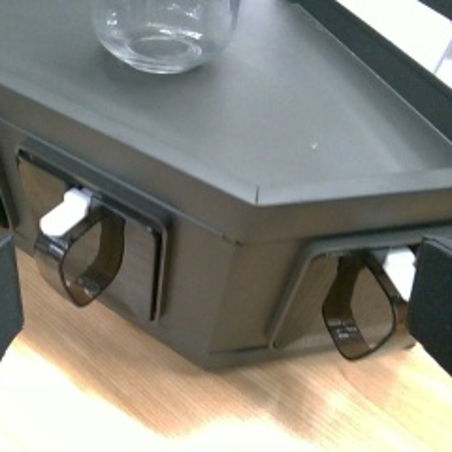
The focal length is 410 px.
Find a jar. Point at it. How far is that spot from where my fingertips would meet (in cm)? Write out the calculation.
Where the fingertips would meet: at (208, 249), depth: about 11.2 cm
Jar: at (164, 34), depth: about 20.1 cm
Ahead = object depth - fingertip depth = 20.1 - 11.2 = 8.9 cm
Right of the fingertips: about -1.4 cm
Down from the fingertips: about -10.1 cm
Total distance = sqrt(ahead^2 + right^2 + down^2) = sqrt(8.9^2 + (-1.4)^2 + (-10.1)^2) = 13.5 cm
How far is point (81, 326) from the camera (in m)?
0.252
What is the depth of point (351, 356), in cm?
19.3
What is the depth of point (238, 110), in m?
0.207
